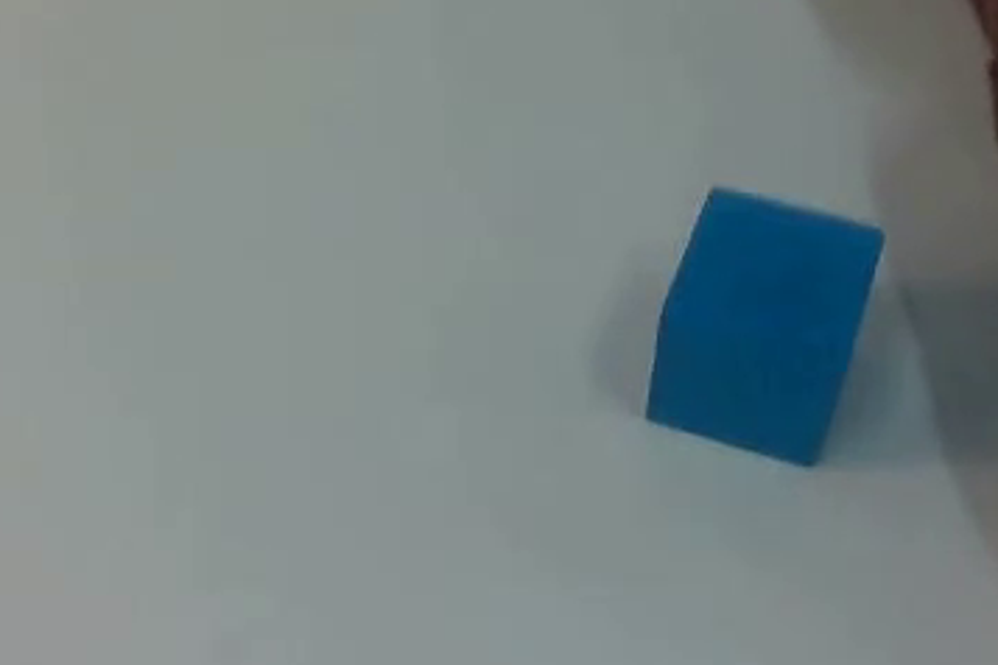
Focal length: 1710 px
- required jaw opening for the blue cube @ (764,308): 4.8 cm
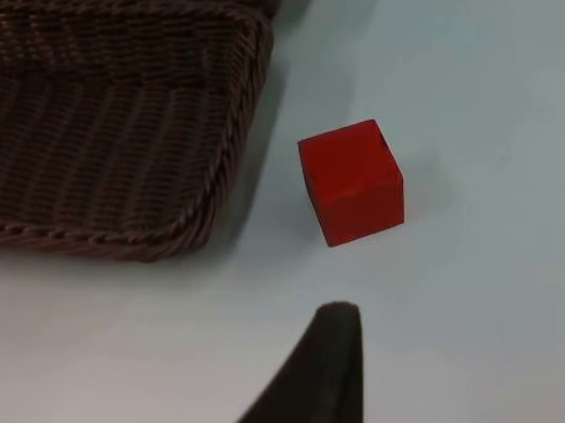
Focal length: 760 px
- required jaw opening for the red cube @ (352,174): 5.2 cm
